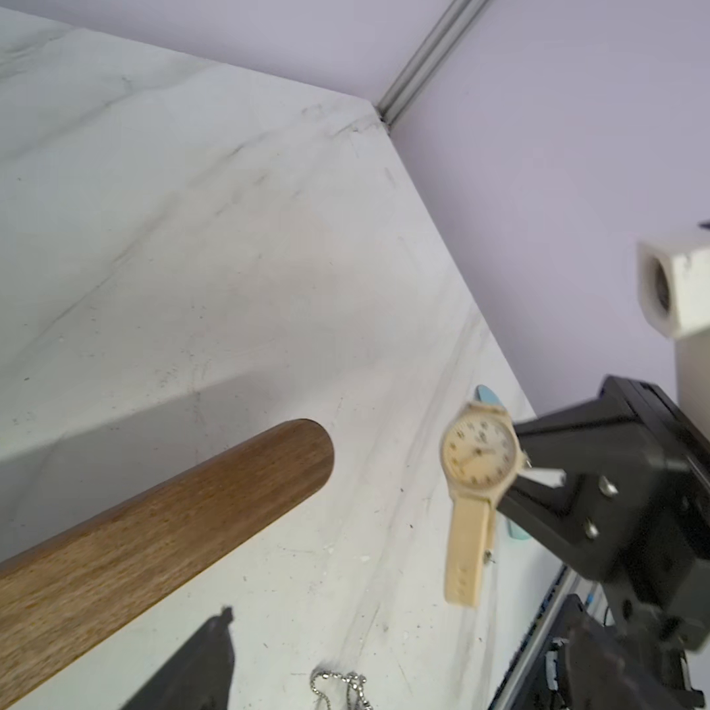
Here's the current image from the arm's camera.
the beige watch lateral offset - 3.0 cm to the right.
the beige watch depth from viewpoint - 18.0 cm.
